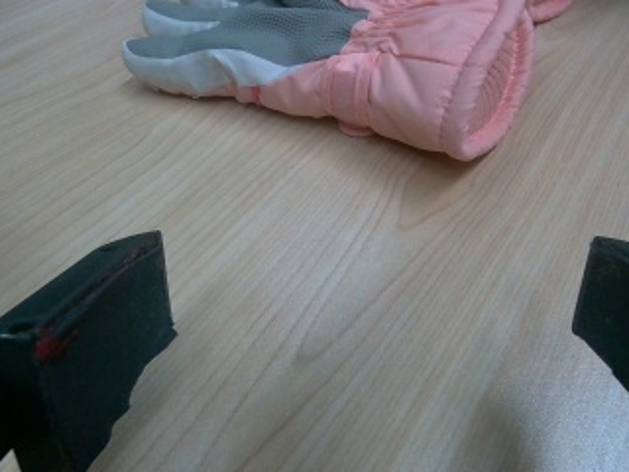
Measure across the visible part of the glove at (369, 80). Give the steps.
Real span ≈ 18.2 cm
Edges: (140, 80), (527, 80)
Span in the image = 527 - 140 = 387 px
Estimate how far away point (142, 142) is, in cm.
19.5
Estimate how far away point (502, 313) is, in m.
0.126
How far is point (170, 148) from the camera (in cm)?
19.0
